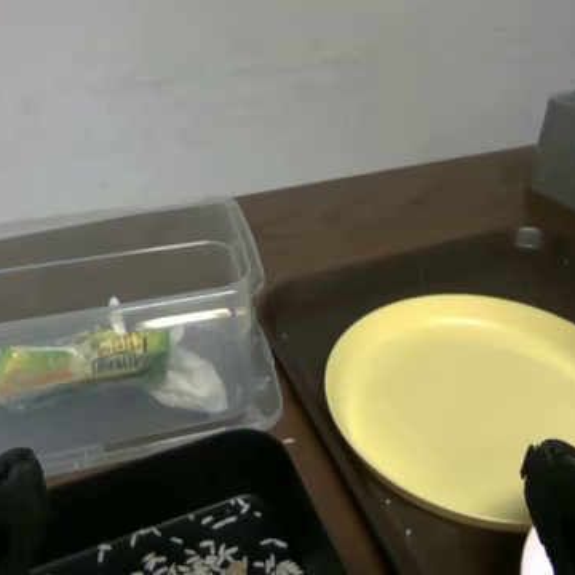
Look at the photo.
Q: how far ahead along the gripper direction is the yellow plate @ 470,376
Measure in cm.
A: The approach depth from the fingertips to the yellow plate @ 470,376 is about 20.9 centimeters.
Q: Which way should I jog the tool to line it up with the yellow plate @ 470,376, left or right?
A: Relative to the gripper, the yellow plate @ 470,376 is on the right.
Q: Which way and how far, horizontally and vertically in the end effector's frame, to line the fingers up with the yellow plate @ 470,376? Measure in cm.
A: The sideways and vertical offset from the gripper's axis to the yellow plate @ 470,376 is 12.4 centimeters to the right and 12.8 centimeters down.
